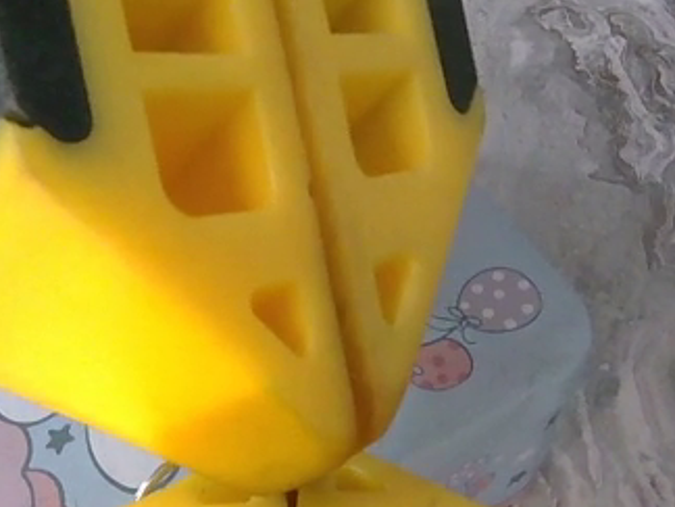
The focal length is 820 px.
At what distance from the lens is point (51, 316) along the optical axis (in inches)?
2.54

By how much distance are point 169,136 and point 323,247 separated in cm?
1.7

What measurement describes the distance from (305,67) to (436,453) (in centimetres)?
10.5

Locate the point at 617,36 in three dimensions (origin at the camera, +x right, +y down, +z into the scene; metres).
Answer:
(0.112, -0.087, 0.328)

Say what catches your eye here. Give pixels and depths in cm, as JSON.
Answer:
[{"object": "tin", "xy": [513, 343], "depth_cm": 16.7}]

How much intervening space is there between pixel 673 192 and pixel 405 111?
0.226 m

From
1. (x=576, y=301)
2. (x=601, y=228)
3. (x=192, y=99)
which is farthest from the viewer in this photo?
(x=601, y=228)

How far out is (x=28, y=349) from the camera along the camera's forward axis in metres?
0.069

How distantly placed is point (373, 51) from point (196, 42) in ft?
0.058

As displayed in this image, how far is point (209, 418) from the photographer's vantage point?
70mm

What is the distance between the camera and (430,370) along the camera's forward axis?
16.5 centimetres

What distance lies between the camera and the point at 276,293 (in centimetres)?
6.7

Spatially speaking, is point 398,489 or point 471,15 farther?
point 471,15

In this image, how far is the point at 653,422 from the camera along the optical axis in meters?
0.237

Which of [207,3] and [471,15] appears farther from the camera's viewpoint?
[471,15]

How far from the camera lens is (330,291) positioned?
0.070 metres

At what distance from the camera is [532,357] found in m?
0.166

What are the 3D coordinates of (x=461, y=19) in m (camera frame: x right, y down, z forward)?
(0.013, -0.025, 0.088)
